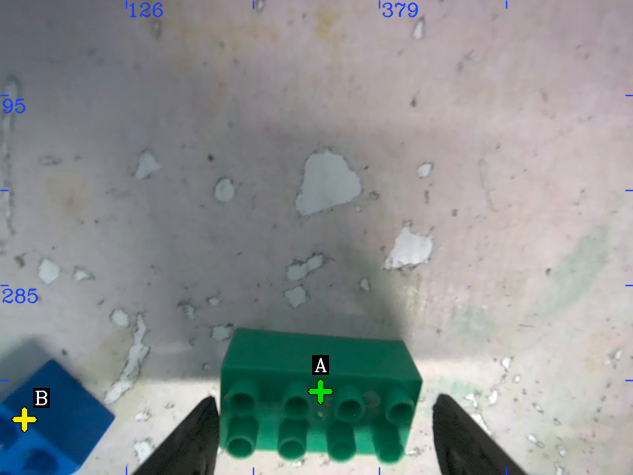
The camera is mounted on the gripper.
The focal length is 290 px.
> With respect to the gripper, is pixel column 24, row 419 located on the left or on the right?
Left
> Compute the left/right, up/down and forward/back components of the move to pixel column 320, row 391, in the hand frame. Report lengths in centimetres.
0.2 centimetres left, 0.9 centimetres up, 0.3 centimetres back
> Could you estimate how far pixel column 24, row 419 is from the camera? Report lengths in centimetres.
8.7 centimetres
